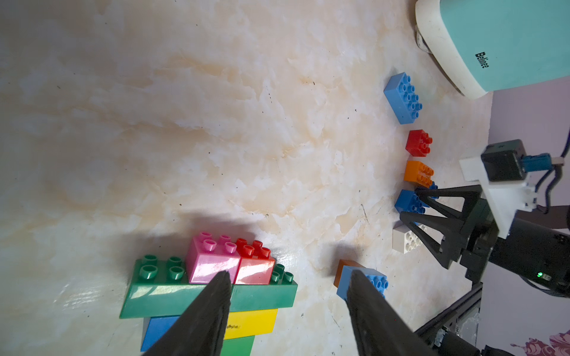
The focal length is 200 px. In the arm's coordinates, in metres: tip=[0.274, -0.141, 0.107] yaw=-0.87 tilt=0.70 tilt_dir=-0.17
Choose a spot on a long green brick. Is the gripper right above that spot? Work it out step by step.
Long green brick: pixel (160, 295)
Going straight down, the gripper lands at: (228, 228)
Gap right in the picture ≈ -0.051 m
Gap up in the picture ≈ -0.022 m
Picture right, in the arm's axes = (cos(yaw), sin(yaw)) = (cos(-0.87), sin(-0.87)) = (0.645, -0.764)
Picture up, in the arm's axes = (-sin(yaw), cos(yaw)) = (0.764, 0.645)
Move = gap right × picture right + gap up × picture up = -0.051 × (0.645, -0.764) + (-0.022) × (0.764, 0.645) = (-0.050, 0.025) m
Goal = tip + move = (0.274, -0.141) + (-0.050, 0.025) = (0.224, -0.116) m
Length of the move = √((-0.050)² + 0.025²) = 0.056 m
Lined up (within 0.02 m)? 0.056 ≥ 0.02, so no
